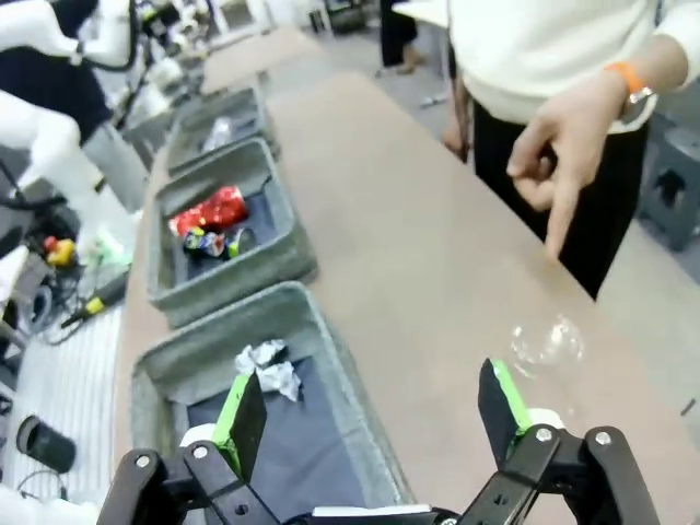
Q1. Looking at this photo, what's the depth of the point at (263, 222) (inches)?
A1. 24.6 inches

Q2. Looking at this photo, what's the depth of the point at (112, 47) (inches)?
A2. 28.3 inches

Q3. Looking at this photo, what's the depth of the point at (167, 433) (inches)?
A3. 15.0 inches

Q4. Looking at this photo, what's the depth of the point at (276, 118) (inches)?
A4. 36.3 inches

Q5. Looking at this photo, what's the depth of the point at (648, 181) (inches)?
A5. 56.3 inches

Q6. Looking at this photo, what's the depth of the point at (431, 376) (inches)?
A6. 15.2 inches

